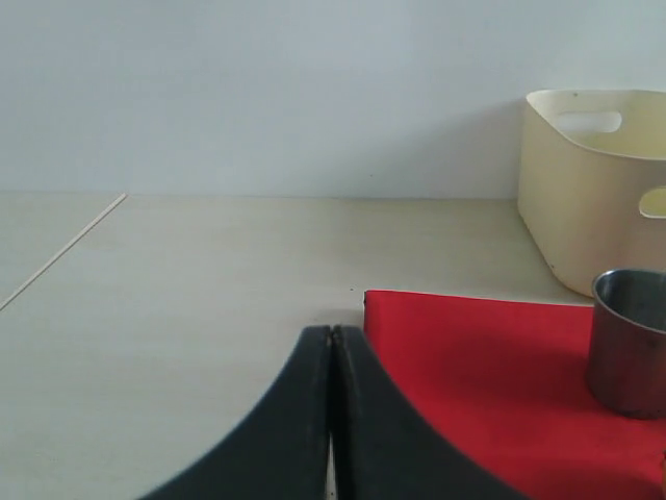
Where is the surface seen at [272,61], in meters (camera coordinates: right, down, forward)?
(-0.073, -0.203, 0.634)

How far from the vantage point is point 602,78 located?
618mm

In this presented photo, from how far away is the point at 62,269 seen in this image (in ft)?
1.81

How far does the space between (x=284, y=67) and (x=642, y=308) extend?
0.46 metres

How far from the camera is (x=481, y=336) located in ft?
1.40

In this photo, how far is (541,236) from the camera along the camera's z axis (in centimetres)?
55.7

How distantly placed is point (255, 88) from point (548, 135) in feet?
1.15

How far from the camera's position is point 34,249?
594 mm

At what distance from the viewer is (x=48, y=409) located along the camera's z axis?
38.1cm

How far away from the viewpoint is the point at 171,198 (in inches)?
28.33

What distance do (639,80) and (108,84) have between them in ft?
2.15

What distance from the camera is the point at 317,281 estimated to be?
52.2 centimetres

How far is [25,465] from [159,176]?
441 millimetres

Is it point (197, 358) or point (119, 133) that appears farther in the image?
point (119, 133)

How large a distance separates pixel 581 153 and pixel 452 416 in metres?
0.26

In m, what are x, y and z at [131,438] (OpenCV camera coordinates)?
(-0.138, 0.145, 0.357)

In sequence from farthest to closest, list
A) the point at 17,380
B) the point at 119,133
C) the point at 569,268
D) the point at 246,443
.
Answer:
1. the point at 119,133
2. the point at 569,268
3. the point at 17,380
4. the point at 246,443

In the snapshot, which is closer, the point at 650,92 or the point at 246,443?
the point at 246,443

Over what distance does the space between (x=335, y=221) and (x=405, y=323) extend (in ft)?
0.77

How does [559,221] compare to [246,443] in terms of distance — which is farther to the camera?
[559,221]

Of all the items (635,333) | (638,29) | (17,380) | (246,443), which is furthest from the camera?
(638,29)

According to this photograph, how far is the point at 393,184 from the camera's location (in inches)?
27.34

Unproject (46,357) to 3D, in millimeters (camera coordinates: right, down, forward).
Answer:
(-237, 109, 430)
